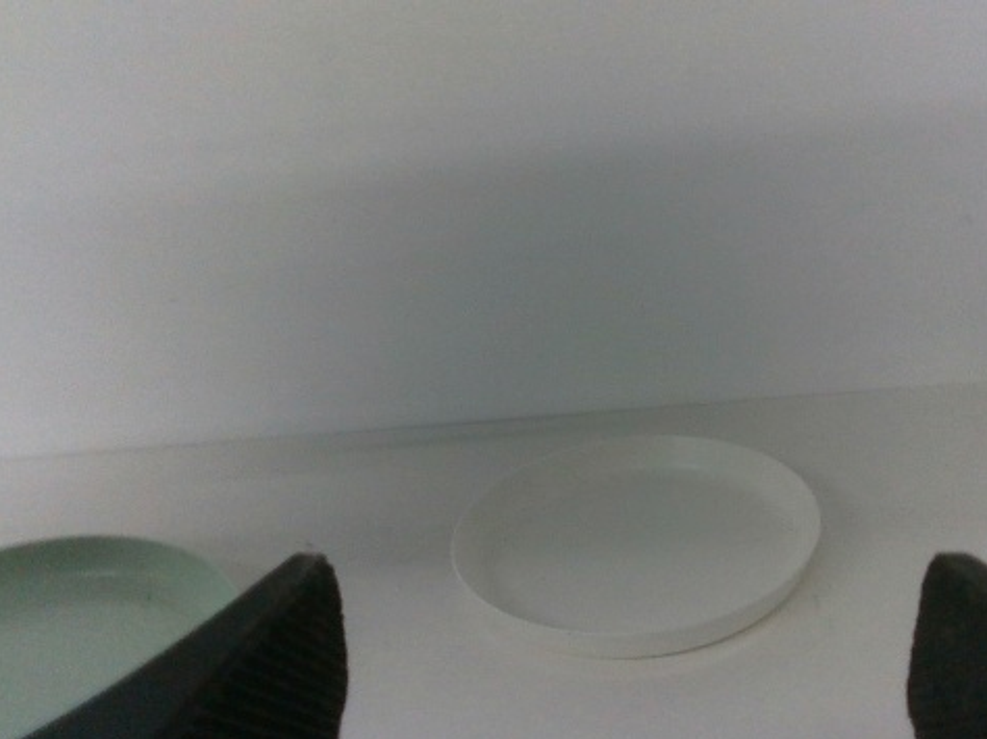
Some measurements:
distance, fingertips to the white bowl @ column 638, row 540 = 14.7 in
